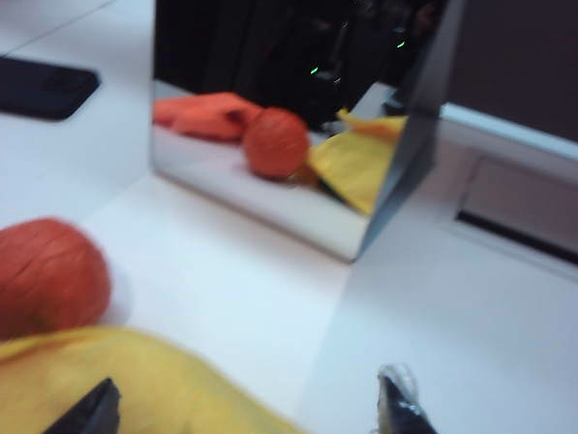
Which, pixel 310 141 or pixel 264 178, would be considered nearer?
pixel 310 141

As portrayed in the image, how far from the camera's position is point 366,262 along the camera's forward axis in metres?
0.33

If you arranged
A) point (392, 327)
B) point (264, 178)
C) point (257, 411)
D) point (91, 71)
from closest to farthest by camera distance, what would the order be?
1. point (257, 411)
2. point (392, 327)
3. point (264, 178)
4. point (91, 71)

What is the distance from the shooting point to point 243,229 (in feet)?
1.13

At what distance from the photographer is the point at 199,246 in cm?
33.1

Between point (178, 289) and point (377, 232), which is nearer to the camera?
point (178, 289)

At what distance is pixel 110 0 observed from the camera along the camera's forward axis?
23.78 inches

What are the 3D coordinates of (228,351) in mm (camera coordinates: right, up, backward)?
(-38, -84, -278)

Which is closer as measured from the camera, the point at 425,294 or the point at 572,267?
the point at 425,294

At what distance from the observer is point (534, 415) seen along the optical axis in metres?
0.26

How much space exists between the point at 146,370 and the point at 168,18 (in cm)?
24.7

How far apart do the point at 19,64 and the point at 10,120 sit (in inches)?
3.37

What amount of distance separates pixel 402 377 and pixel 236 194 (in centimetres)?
17.9

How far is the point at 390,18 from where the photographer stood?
0.24 meters

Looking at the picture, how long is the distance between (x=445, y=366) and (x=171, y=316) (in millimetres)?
178

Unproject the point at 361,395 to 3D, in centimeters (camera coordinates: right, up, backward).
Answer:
(4.3, -10.6, -26.3)

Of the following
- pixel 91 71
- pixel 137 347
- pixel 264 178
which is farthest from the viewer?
pixel 91 71

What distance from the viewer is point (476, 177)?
15.61 inches

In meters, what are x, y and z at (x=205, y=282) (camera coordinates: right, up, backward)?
(-0.059, -0.046, -0.310)

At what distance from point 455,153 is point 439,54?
0.555 ft

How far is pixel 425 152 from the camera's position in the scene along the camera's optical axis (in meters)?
0.42

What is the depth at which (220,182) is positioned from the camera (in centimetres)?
35.4

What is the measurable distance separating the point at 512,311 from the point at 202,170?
0.25 m
